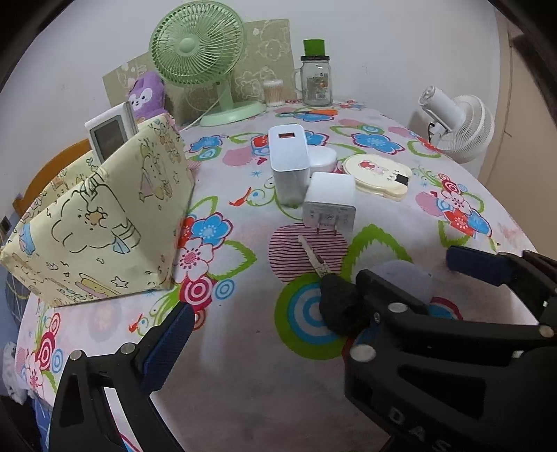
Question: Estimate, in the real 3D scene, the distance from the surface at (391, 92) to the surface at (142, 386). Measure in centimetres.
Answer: 87.1 centimeters

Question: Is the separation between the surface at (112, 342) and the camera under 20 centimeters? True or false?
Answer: True

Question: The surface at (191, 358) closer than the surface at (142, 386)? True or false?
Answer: False

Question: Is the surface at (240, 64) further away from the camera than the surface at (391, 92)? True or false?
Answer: False

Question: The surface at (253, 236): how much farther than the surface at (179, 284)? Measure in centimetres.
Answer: 2.3 centimeters

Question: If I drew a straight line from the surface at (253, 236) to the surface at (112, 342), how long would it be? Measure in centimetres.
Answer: 14.5 centimeters

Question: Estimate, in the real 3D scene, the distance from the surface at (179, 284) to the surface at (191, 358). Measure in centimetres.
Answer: 5.8 centimeters

